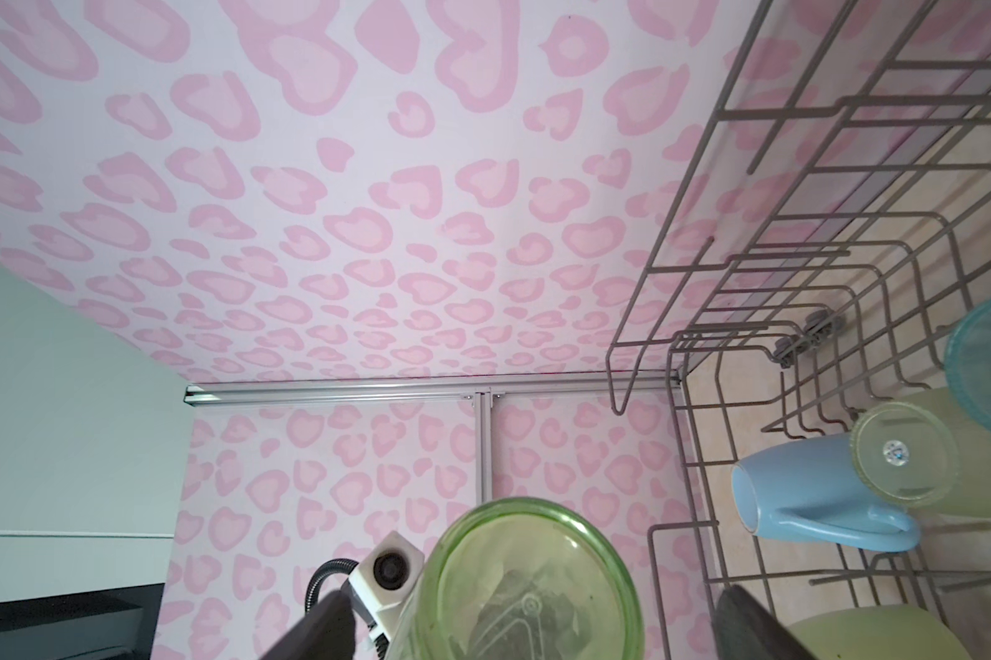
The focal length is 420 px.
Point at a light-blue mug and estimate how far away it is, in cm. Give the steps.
Position in the image: (801, 495)
Opposite edges: (821, 541), (834, 435)
Size in the image = sqrt((834 - 821)^2 + (541 - 435)^2) = 107 px
Real size: about 8.5 cm
Distance from the camera = focal length * real size / size in the image = 420 * 8.5 / 107 = 33.4 cm
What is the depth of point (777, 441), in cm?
53.4
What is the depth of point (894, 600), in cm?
37.9
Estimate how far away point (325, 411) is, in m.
0.819
